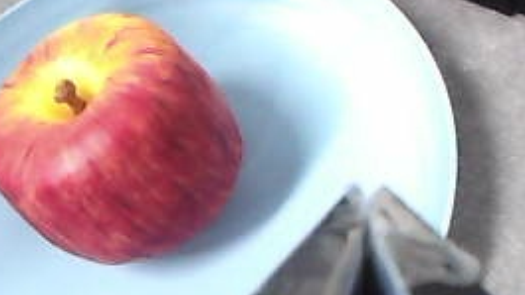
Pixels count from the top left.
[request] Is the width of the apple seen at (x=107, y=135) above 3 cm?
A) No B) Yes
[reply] B
